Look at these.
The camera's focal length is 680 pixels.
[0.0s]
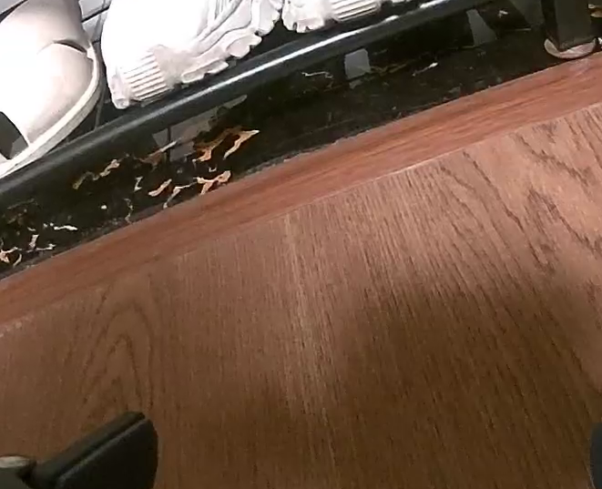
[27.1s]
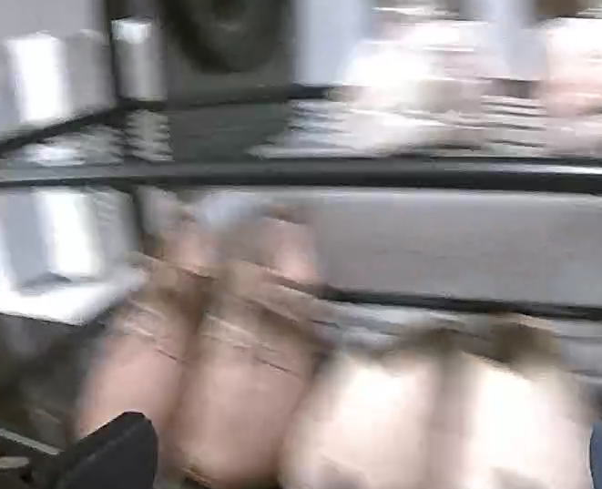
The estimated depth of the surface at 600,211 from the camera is 919 mm.
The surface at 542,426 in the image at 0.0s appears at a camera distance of 210 mm.
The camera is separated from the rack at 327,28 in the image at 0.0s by 306 mm.
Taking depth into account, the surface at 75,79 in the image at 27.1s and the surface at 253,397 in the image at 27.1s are 570 mm apart.
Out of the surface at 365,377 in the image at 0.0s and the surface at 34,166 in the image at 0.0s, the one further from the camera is the surface at 34,166 in the image at 0.0s.
